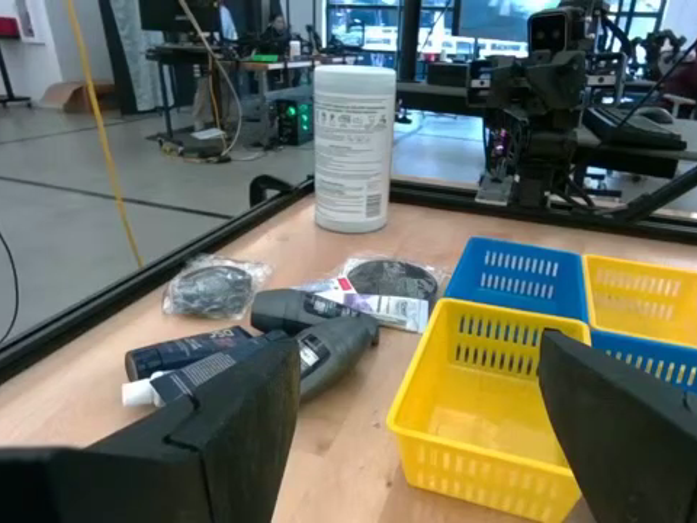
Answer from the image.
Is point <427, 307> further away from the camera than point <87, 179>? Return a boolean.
false
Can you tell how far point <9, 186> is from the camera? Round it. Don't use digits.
twelve feet
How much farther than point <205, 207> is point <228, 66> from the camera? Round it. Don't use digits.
four feet
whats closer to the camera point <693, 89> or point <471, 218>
point <471, 218>
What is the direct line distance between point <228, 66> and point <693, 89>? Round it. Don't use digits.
thirteen feet
